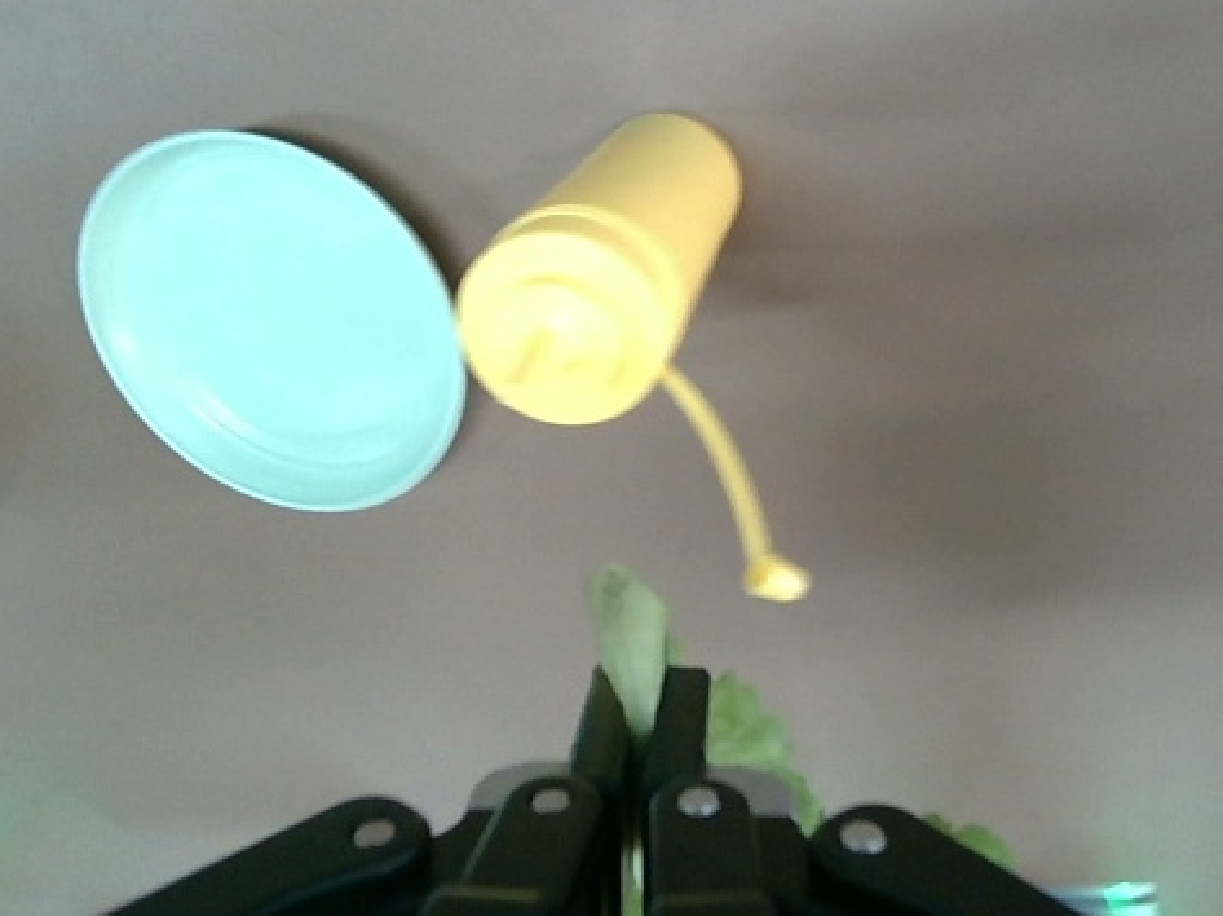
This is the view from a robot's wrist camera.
Q: After rotating the image 180 degrees, would the ruffled green lettuce leaf at (632,632) be shown higher than the yellow squeeze bottle at (601,272)?
A: yes
Q: If a robot cleared objects in order of distance from the camera, nearest first, would the ruffled green lettuce leaf at (632,632) be cleared before the yellow squeeze bottle at (601,272)?
A: yes
Q: If this scene were split into depth-ordered layers for compositing, would the layer for the yellow squeeze bottle at (601,272) sit above the layer for the ruffled green lettuce leaf at (632,632)?
A: no
